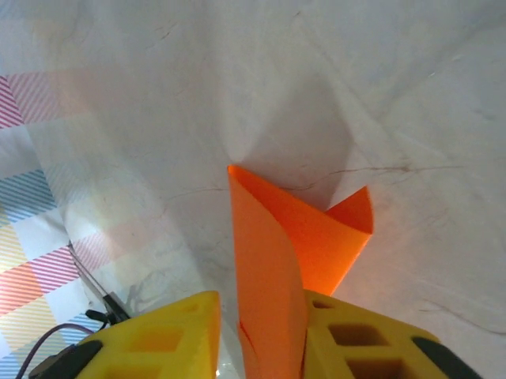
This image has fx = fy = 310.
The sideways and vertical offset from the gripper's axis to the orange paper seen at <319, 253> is 2.4 centimeters right and 0.3 centimeters up.
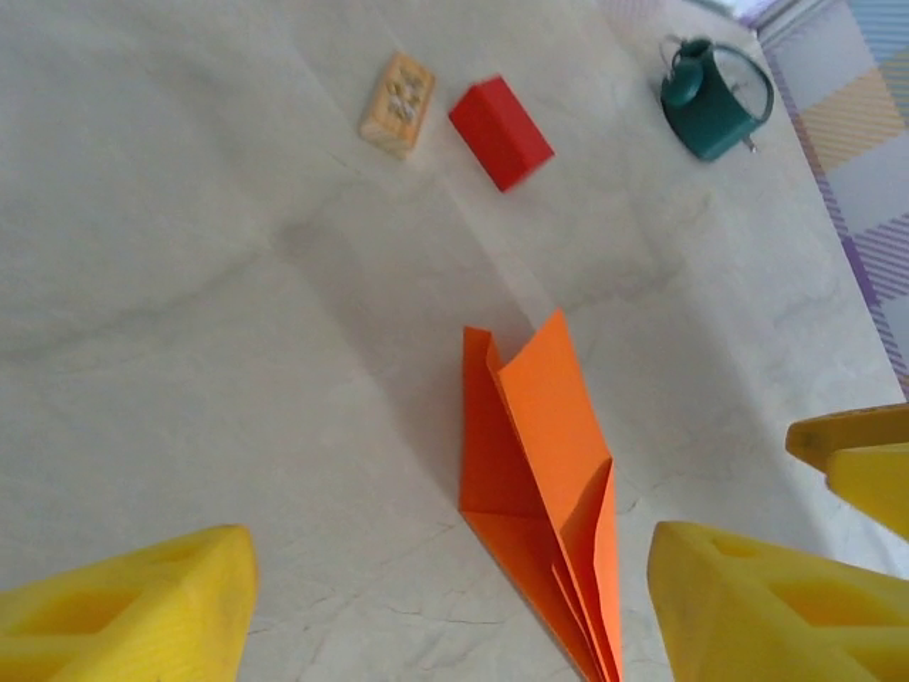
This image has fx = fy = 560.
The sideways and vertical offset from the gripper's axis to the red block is 2.6 centimeters right and 4.7 centimeters up.
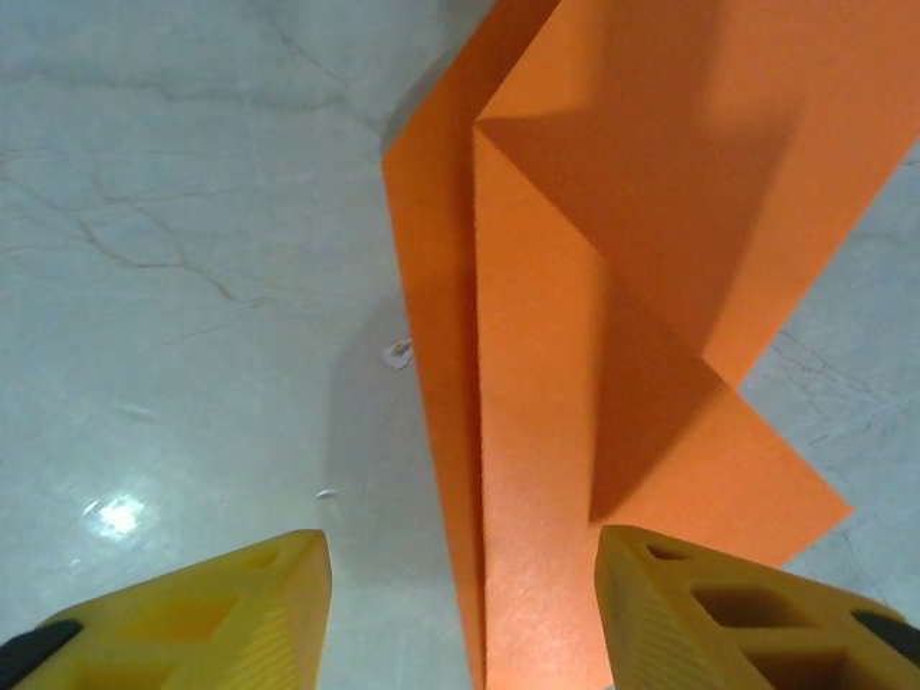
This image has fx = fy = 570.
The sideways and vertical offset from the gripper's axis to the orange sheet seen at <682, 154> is 4.9 centimeters right and 5.6 centimeters up.
